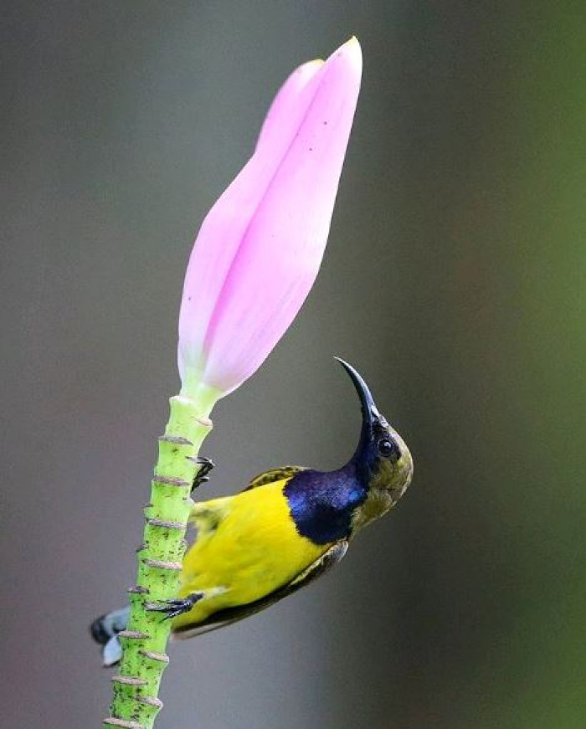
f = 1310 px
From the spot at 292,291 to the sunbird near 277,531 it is 5.1 inches.
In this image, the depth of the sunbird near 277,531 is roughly 12.4 inches.
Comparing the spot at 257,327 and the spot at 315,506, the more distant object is the spot at 315,506.
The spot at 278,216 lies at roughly 7.7 inches from the camera.
